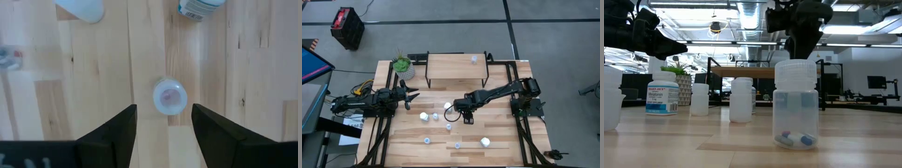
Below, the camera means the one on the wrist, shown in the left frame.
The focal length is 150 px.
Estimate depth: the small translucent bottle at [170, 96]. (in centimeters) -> about 14.0 centimeters
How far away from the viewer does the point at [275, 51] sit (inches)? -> about 7.4 inches
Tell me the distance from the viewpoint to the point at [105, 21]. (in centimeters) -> about 18.5 centimeters
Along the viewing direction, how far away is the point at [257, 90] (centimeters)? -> about 19.7 centimeters
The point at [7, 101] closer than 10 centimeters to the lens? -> no
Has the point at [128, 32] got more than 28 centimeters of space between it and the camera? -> no
